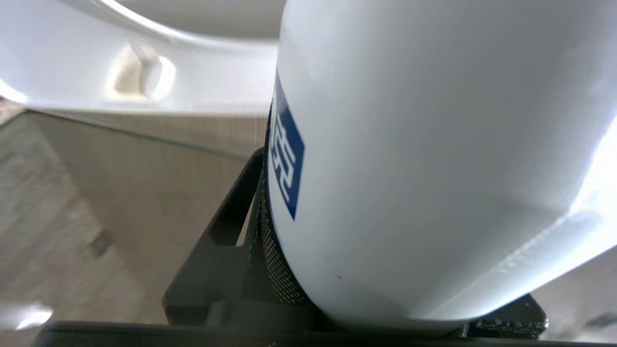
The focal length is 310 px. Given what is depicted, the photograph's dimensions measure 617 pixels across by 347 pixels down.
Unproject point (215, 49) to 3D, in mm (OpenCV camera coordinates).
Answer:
(-72, -95, 235)

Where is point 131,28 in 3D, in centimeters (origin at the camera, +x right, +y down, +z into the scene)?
(-13.0, -10.6, 22.4)

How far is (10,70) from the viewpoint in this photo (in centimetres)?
24.3

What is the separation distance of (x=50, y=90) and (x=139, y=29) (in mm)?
106

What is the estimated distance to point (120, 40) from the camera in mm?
230

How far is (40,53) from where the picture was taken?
23.5 centimetres

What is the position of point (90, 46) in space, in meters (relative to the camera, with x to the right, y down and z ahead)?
(-0.168, -0.097, 0.233)

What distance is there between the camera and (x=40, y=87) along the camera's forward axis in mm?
255

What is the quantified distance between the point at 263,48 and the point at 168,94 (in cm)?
9.7

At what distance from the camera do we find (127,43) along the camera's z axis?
23.2 cm

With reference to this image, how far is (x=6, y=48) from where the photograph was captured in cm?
23.1

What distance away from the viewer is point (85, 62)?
0.24 meters

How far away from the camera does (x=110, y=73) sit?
25.2cm

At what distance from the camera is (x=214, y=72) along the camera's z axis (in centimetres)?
25.1
